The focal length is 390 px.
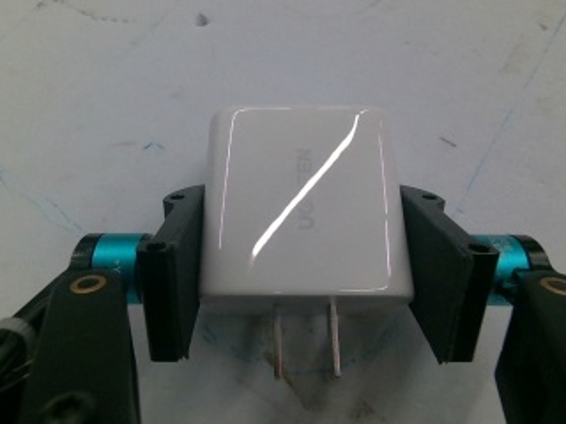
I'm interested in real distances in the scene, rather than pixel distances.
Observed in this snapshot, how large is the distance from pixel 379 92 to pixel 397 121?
1.3cm

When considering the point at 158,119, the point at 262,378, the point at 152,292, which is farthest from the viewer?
the point at 158,119

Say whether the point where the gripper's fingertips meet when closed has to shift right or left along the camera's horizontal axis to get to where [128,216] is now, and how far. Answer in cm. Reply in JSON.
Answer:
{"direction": "left", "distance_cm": 5.2}

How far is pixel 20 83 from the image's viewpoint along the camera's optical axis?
0.136 meters

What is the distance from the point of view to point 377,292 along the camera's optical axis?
78 mm

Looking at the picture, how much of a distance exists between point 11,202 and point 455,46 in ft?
0.529

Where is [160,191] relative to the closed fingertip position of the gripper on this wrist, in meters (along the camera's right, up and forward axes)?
(-0.043, 0.014, 0.005)

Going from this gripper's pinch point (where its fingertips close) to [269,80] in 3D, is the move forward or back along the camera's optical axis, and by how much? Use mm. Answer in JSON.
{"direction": "forward", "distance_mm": 22}

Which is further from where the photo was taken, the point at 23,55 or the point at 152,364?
the point at 23,55

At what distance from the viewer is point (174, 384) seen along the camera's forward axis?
98 millimetres

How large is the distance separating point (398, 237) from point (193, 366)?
0.203ft

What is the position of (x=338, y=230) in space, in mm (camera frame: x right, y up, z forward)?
(12, -4, 82)

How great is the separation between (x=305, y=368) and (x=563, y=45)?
5.68 inches

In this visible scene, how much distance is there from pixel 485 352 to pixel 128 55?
0.151 metres

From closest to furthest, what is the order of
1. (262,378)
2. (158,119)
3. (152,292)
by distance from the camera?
(152,292)
(262,378)
(158,119)

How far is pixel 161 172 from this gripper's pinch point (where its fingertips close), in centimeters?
4.8

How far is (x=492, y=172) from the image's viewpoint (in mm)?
122

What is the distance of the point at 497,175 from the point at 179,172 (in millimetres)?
100

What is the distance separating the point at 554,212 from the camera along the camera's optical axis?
11.7 cm

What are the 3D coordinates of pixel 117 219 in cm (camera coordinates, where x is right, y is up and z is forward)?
(-5.1, -0.2, 11.6)

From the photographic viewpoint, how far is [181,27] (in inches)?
5.75

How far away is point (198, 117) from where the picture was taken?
0.130 m

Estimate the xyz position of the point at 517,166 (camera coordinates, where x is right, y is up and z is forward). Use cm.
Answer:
(7.3, 1.4, 12.2)

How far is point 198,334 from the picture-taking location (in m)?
0.103

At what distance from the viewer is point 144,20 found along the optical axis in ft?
0.484

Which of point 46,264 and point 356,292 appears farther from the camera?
point 46,264

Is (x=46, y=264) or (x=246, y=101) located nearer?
(x=46, y=264)
